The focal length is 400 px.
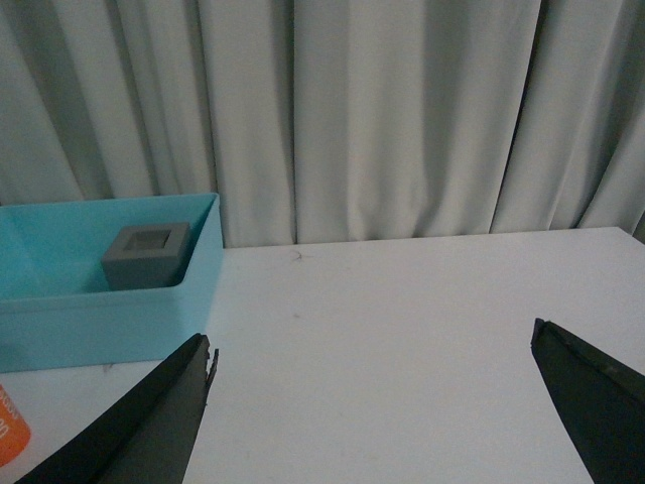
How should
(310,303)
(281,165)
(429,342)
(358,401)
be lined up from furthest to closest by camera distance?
(281,165)
(310,303)
(429,342)
(358,401)

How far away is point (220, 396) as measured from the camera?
408 millimetres

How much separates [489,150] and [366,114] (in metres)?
0.19

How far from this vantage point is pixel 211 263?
1.729 feet

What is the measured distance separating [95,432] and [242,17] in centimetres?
50.7

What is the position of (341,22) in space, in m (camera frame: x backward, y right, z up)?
(-0.472, 0.021, 0.265)

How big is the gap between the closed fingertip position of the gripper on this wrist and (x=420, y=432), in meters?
0.32

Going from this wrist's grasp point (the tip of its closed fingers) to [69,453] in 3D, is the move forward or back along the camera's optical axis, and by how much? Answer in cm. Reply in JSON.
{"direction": "back", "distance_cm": 3.7}

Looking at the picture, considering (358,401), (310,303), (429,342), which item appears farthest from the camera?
(310,303)

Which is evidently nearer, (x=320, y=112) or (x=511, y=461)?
(x=511, y=461)

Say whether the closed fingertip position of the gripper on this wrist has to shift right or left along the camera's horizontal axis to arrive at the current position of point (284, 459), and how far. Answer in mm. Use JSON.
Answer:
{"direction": "left", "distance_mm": 42}

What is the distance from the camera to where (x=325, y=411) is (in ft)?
1.28

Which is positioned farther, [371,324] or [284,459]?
[371,324]

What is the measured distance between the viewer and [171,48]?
0.48 meters

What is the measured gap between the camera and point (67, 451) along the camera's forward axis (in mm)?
64

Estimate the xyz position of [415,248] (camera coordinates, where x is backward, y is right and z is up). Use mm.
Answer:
(-641, 148, -3)

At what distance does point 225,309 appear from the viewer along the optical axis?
1.725 feet

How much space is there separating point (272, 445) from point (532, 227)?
1.801 feet

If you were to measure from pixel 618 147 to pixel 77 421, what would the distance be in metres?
0.78

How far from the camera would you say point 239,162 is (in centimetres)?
56.9

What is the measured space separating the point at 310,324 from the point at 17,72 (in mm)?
472

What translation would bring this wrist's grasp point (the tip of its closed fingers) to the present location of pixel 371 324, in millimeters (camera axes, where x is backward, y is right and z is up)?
(-395, 52, -73)

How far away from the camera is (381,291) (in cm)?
54.9

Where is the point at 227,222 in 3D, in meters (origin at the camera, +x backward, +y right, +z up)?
(-0.621, -0.148, 0.038)

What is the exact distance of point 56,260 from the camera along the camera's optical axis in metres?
0.62

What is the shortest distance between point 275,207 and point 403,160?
0.21m

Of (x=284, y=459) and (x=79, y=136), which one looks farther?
(x=79, y=136)
